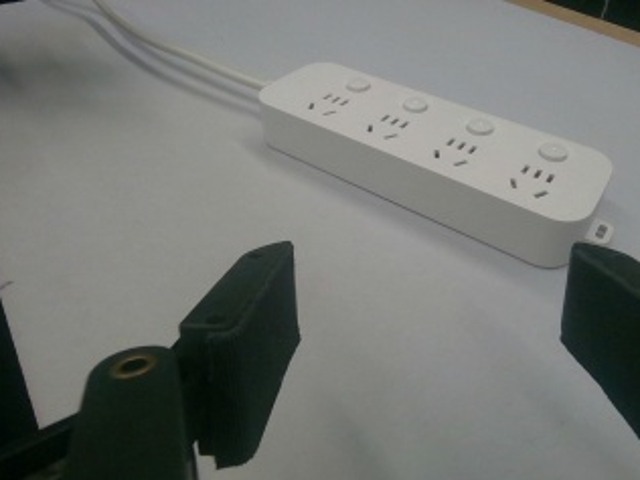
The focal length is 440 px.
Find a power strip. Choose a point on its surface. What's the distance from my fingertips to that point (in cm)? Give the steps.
Where the fingertips would meet: pixel (417, 268), depth ≈ 11.2 cm
Power strip: pixel (440, 156), depth ≈ 22.3 cm
Forward = object depth - fingertip depth = 22.3 - 11.2 = 11.1 cm
Right of the fingertips ≈ 2.1 cm
Down from the fingertips ≈ -5.0 cm
Distance = √(forward² + right² + down²) = √(11.1² + 2.1² + (-5.0)²) = 12.4 cm
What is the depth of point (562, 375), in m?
0.175
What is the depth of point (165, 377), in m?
0.062
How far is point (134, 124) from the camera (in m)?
0.293
